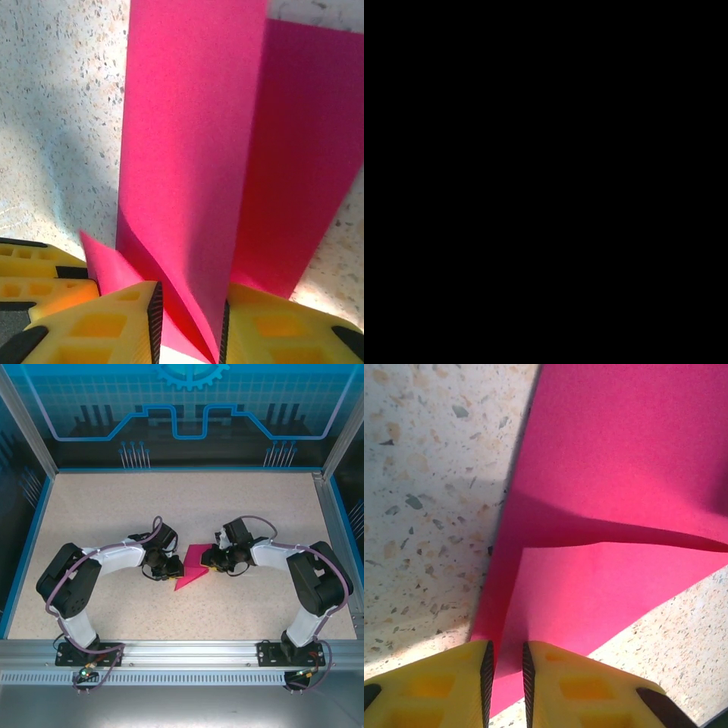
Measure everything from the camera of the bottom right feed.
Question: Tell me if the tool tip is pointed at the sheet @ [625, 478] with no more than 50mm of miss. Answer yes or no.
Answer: No.

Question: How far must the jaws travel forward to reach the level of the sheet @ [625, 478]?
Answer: Roughly 38mm.

